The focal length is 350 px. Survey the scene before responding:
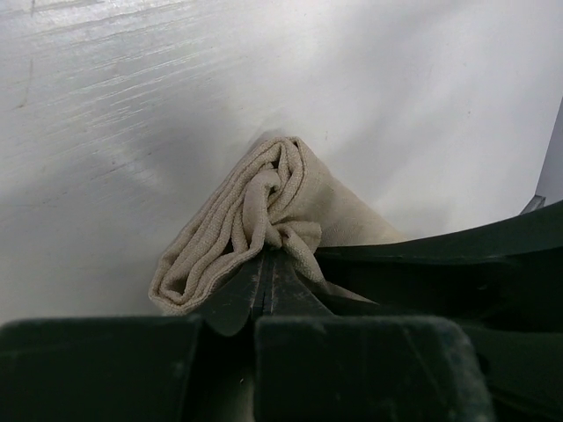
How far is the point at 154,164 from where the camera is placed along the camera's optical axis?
4.46 inches

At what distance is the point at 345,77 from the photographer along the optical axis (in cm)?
16.0

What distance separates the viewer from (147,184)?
11.4 centimetres

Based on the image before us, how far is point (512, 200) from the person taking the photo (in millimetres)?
467

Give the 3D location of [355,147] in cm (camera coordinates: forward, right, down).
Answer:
(18.4, 3.8, -3.7)

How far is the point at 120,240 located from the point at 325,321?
100 millimetres

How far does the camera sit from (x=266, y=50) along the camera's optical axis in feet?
0.42

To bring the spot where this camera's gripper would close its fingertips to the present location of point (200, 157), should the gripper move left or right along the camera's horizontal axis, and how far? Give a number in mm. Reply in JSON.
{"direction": "left", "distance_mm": 24}

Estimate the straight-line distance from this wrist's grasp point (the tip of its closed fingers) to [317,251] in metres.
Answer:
0.02

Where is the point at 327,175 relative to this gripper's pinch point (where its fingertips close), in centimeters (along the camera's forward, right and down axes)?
(0.7, 2.6, -3.5)

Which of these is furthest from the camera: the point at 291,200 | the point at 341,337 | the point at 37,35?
the point at 291,200

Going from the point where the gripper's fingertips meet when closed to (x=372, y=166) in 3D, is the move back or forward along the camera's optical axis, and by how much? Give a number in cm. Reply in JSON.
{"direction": "forward", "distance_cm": 5.1}

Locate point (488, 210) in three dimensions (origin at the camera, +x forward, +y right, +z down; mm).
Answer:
(400, 240, -6)

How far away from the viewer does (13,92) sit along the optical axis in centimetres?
8.3

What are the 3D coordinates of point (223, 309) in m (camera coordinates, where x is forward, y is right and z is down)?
(0.081, -0.014, 0.022)

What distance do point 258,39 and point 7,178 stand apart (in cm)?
9.0

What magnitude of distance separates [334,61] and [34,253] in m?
0.14

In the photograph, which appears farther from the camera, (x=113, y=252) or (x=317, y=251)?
(x=317, y=251)

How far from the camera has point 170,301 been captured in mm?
126

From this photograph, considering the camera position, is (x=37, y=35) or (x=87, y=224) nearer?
(x=37, y=35)

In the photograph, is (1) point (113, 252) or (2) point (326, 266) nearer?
(1) point (113, 252)

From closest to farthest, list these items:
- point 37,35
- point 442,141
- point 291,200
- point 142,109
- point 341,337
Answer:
point 341,337
point 37,35
point 142,109
point 291,200
point 442,141

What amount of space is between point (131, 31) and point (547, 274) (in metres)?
0.14

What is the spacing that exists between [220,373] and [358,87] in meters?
0.15

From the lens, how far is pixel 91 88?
0.09m

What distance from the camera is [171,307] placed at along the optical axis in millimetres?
124
